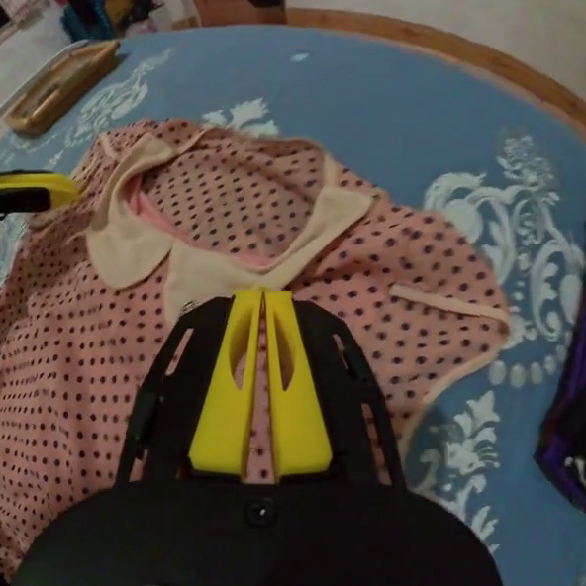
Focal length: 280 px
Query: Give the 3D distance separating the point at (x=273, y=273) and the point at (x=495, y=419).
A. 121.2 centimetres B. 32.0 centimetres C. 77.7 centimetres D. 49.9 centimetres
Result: B
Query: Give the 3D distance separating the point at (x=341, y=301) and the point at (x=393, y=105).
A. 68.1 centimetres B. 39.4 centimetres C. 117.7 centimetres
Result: B
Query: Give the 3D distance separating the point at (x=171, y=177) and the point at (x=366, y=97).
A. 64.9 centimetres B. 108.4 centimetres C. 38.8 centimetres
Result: C
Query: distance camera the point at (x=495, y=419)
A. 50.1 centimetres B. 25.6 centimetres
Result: B
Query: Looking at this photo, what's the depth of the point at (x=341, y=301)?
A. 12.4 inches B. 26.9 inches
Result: A
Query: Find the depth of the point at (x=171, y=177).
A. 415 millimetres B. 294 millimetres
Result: A
